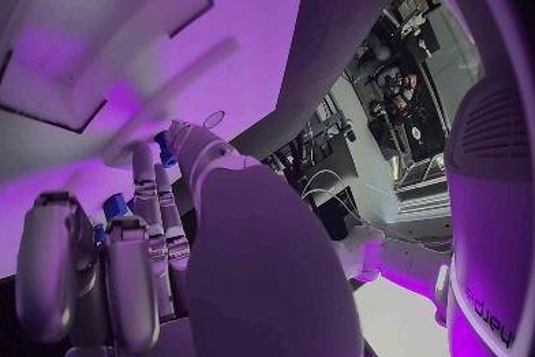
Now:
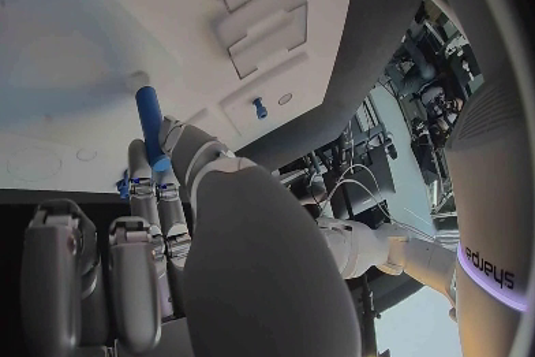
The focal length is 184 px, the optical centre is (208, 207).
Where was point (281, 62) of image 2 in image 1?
[192, 63]
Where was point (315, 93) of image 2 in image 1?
[265, 99]
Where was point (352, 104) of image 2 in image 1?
[312, 103]
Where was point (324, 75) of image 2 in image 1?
[276, 73]
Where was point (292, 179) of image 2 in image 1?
hidden
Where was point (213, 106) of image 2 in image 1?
[92, 162]
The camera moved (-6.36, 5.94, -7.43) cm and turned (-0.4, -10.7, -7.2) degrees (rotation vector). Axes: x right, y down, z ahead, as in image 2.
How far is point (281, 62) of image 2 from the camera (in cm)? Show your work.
Match in image 1: (192, 63)
Lens distortion: too large to triangulate
Depth by eye ≈ 16.9 cm
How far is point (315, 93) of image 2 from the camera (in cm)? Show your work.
Match in image 1: (265, 99)
Lens distortion: too large to triangulate
Depth by eye ≈ 25.0 cm
